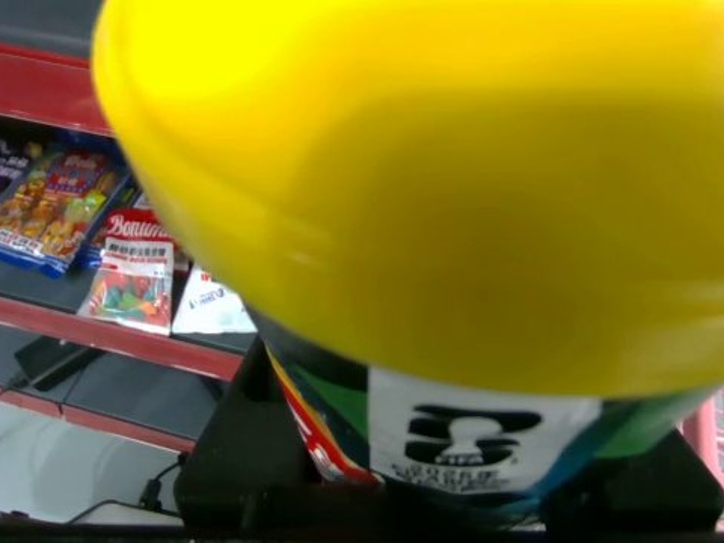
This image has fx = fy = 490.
The image puts the surface at 73,364 at a depth of 1030 mm.
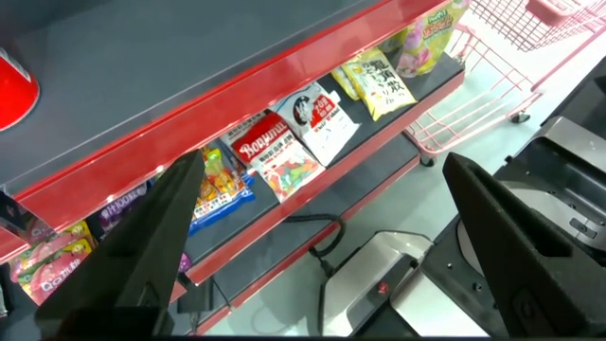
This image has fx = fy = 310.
The image puts the surface at 404,188 at a depth of 1273 mm.
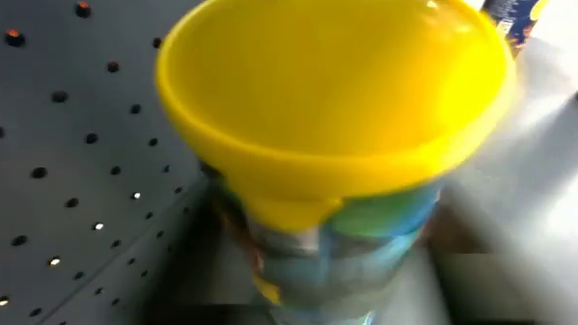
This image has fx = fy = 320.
The image puts the surface at 545,228 at a depth of 259 mm.
